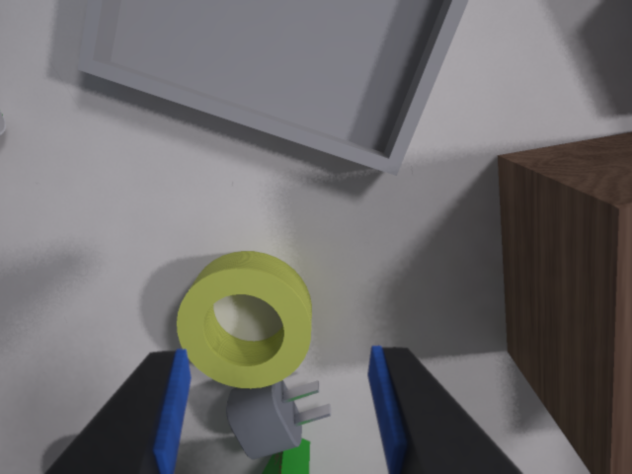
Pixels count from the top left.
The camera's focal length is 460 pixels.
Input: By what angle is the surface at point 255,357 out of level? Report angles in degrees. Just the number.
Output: 90
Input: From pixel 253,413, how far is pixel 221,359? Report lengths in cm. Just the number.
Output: 2.7
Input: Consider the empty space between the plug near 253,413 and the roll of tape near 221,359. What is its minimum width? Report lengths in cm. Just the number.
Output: 0.4
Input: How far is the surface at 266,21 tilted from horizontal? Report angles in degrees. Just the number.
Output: 0
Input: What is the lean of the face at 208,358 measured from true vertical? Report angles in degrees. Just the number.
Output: 90
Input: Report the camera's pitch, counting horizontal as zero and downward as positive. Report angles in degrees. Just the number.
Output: 71
